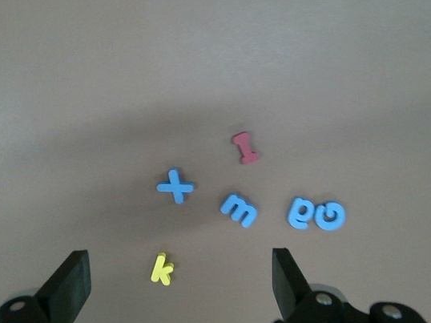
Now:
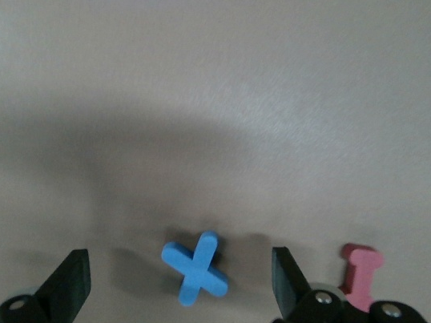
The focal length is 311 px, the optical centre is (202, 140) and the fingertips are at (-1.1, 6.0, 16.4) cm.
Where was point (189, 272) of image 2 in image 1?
[173, 189]
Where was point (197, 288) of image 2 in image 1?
[180, 193]
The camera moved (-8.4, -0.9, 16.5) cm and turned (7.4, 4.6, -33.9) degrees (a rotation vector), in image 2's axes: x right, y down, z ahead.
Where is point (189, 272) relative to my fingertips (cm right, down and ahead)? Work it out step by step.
In image 1: (173, 189)
Lens distortion: small
Without the rotation = (173, 189) rotated by (-7.4, -4.6, 33.9) degrees = (113, 197)
Parallax in x = 113 - 189 = -76 px
Pixels from centre = 113 - 202 = -89 px
Depth = (focal length * move right - pixels from centre * move ahead) / parallax = (311 * (-8.4) - (-89) * 16.5) / (-76) = (-2612.4 - (-1468.5)) / (-76) = -1143.9 / (-76) = 15.1 cm
Right of the camera = (x - centre x) * depth / focal length = (189 - 202) * 15.1 / 311 = -0.6 cm
Down from the camera = (y - centre y) * depth / focal length = (272 - 140) * 15.1 / 311 = 6.4 cm
From the fingertips = (right, down, depth) - fingertips = (-0.6, 6.4, 15.1) - (-1.1, 6.0, 16.4) = (0.5, 0.4, -1.3) cm
Between the fingers? yes
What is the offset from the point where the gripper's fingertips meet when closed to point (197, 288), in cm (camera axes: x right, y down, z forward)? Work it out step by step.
In image 1: (180, 193)
Lens distortion: small
Without the rotation = (180, 193) rotated by (-7.4, -4.6, 33.9) degrees = (116, 204)
Parallax in y = 204 - 288 = -84 px
Pixels from centre = 204 - 140 = 64 px
Depth = (focal length * move down - pixels from centre * move ahead) / parallax = (311 * (-0.9) - 64 * 16.5) / (-84) = (-279.9 - 1056) / (-84) = -1335.9 / (-84) = 15.9 cm
Right of the camera = (x - centre x) * depth / focal length = (197 - 202) * 15.9 / 311 = -0.3 cm
Down from the camera = (y - centre y) * depth / focal length = (288 - 140) * 15.9 / 311 = 7.6 cm
From the fingertips = (right, down, depth) - fingertips = (-0.3, 7.6, 15.9) - (-1.1, 6.0, 16.4) = (0.8, 1.6, -0.5) cm
Between the fingers? maybe
